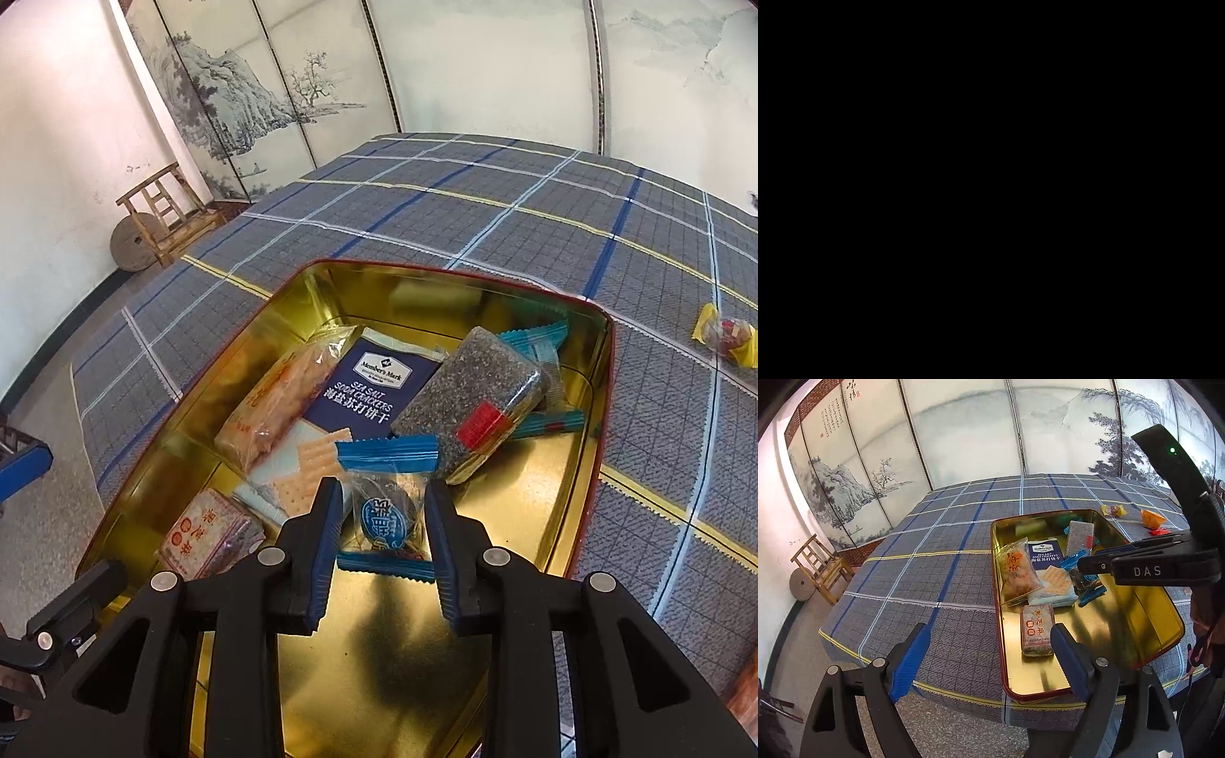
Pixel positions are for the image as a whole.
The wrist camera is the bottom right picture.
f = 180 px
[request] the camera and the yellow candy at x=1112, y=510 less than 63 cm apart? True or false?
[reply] true
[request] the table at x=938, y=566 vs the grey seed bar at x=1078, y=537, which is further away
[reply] the table
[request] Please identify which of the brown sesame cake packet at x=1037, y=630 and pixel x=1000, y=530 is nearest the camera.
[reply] the brown sesame cake packet at x=1037, y=630
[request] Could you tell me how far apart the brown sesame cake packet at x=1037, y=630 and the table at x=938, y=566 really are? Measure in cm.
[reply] about 19.5 cm
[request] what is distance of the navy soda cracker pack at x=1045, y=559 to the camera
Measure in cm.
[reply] about 22.6 cm
